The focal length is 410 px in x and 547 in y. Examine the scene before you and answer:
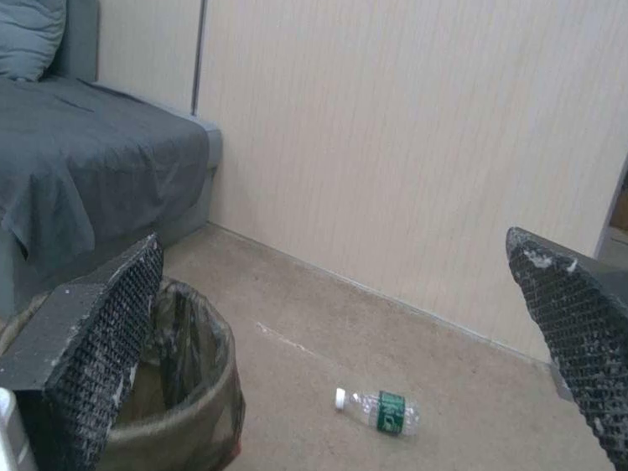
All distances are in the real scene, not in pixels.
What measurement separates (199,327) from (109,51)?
1.338 meters

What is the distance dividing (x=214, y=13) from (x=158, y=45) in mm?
255

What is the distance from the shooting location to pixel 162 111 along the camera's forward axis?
140.4 centimetres

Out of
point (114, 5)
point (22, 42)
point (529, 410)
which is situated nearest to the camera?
point (529, 410)

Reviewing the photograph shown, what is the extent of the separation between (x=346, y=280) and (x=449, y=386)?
473 mm

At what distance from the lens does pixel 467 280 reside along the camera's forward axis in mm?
1334

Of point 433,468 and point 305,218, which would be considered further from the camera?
point 305,218

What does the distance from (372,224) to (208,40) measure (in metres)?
0.752

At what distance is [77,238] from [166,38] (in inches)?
33.19

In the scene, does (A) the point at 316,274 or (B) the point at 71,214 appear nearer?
(B) the point at 71,214

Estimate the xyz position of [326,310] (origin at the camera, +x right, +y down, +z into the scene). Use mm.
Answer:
(37, 173, 1255)

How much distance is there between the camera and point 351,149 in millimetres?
1360

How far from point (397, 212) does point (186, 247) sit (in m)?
0.706

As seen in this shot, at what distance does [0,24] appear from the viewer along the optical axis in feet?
4.191

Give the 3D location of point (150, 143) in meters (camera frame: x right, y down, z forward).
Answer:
(-0.445, -0.187, 1.096)

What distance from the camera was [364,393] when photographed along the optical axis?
0.982 metres

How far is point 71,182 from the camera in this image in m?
0.825

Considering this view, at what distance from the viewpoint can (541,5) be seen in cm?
111.8

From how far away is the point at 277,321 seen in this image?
1.137 meters

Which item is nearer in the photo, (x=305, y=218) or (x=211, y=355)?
(x=211, y=355)

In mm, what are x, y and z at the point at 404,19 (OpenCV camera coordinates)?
(268, -481, 1226)

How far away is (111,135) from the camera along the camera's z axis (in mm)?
1020

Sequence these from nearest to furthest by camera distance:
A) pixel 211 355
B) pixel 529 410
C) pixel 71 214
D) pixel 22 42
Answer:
pixel 211 355
pixel 71 214
pixel 529 410
pixel 22 42
